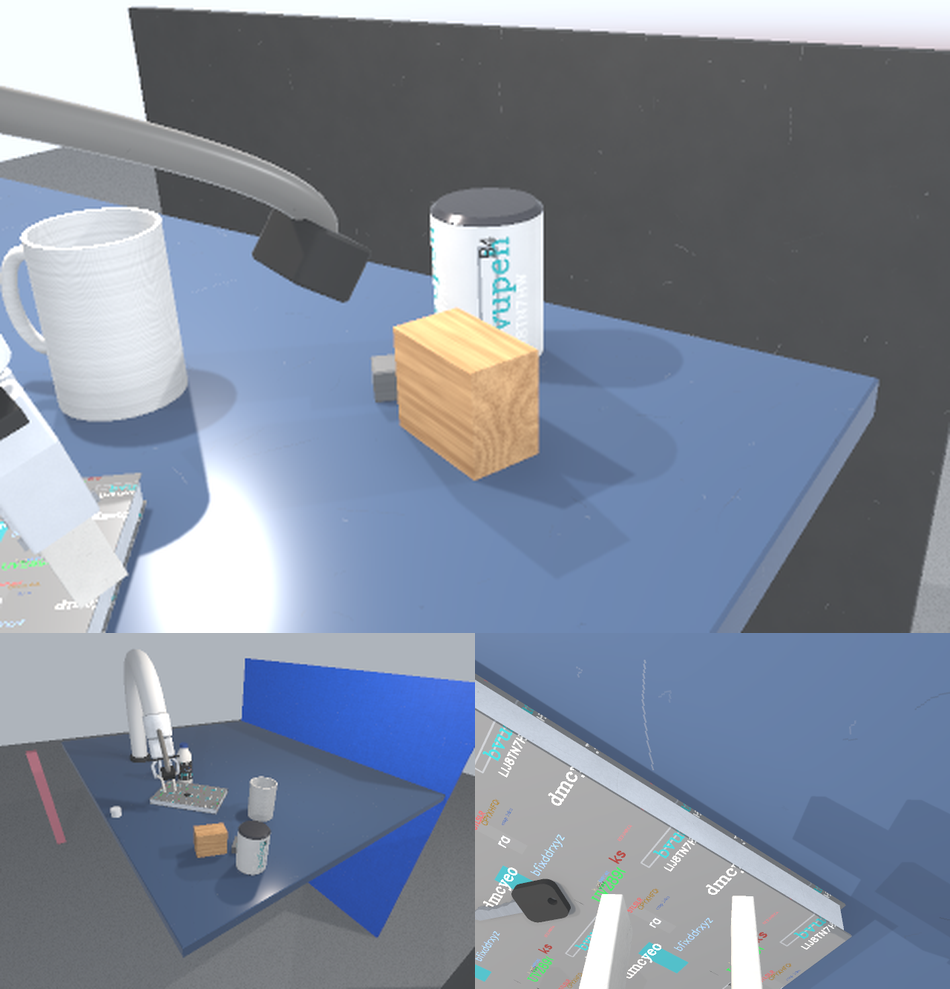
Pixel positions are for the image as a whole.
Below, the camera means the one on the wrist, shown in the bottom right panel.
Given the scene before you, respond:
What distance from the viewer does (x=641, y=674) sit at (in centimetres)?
16.2

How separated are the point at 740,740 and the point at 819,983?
0.135m

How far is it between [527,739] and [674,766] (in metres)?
0.051

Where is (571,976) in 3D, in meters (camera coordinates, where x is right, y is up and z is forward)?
(-0.064, -0.075, 0.225)

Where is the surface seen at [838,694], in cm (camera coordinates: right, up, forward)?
(4.1, 3.8, 16.0)

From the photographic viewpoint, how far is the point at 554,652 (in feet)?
0.527

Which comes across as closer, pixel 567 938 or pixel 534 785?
pixel 534 785

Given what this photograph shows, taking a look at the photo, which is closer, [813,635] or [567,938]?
[813,635]

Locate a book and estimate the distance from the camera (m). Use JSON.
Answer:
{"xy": [577, 832], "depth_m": 0.178}

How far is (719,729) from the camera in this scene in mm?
171

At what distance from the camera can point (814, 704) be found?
0.163 metres

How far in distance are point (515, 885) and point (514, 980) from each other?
0.062 metres

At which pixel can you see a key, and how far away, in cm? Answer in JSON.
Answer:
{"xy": [530, 903], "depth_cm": 19.7}

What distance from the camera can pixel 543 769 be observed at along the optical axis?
0.540 ft

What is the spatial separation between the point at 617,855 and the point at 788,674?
0.088 metres

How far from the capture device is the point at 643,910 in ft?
0.648

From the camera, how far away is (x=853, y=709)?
0.163 metres

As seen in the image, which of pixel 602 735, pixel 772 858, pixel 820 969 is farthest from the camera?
pixel 820 969

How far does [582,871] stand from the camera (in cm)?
18.9
